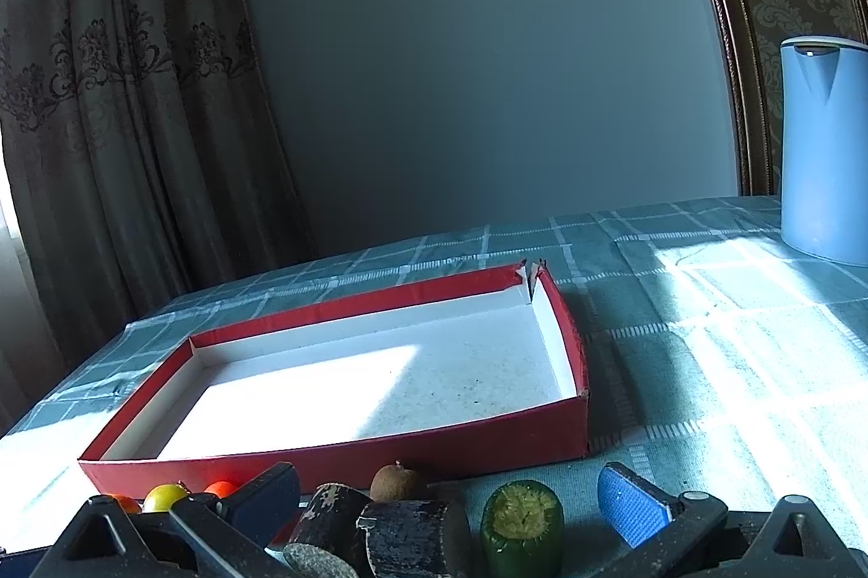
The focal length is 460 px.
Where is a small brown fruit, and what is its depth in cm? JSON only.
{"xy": [395, 482], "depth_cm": 19.1}
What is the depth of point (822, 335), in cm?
23.7
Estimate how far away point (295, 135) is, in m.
1.227
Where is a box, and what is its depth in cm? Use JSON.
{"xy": [343, 460], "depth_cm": 20.6}
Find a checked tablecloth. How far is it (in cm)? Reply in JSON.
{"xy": [732, 365], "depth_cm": 23.8}
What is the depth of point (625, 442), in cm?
21.2
